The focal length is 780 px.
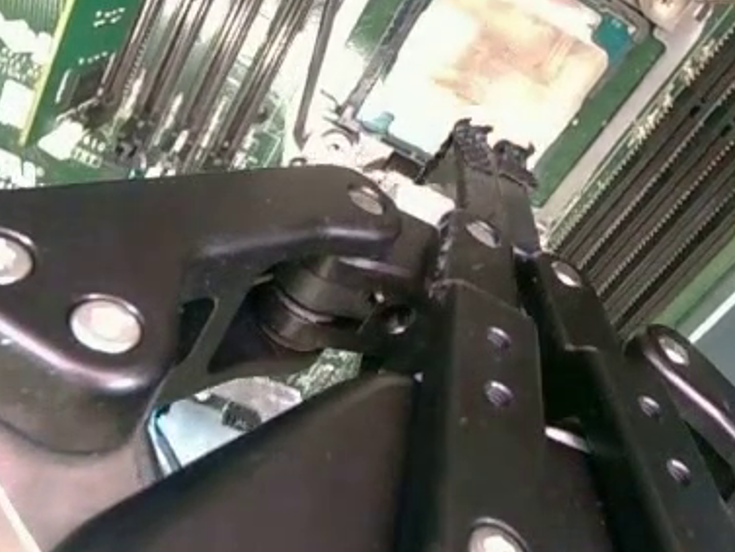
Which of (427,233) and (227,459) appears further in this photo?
(427,233)

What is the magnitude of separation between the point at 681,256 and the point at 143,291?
17.0cm

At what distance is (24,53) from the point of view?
0.620 ft

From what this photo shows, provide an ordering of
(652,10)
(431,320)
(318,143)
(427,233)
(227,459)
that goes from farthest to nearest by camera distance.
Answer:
1. (318,143)
2. (652,10)
3. (427,233)
4. (431,320)
5. (227,459)

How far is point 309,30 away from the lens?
0.583ft

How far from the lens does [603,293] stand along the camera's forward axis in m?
0.216

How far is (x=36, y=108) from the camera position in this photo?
0.160 metres

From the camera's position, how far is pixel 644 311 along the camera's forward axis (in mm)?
218

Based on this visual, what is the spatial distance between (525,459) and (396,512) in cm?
1.4

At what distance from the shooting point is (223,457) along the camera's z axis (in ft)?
0.226

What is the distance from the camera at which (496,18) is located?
0.547 feet

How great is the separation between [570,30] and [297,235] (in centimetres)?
10.1

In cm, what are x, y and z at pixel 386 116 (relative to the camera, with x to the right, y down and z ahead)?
(0.5, -3.9, 18.5)

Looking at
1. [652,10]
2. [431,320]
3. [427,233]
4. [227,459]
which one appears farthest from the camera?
[652,10]

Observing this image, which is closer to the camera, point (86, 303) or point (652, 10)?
point (86, 303)

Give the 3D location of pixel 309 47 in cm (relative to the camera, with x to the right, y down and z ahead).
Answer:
(-1.4, -5.4, 18.0)

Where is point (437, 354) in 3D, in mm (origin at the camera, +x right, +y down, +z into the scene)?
(8, 8, 86)

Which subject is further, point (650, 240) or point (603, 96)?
point (650, 240)

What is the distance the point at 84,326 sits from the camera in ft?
0.226

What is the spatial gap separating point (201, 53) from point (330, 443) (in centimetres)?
13.3

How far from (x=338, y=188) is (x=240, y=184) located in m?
0.016

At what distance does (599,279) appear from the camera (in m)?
0.213

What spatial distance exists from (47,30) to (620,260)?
0.515 feet
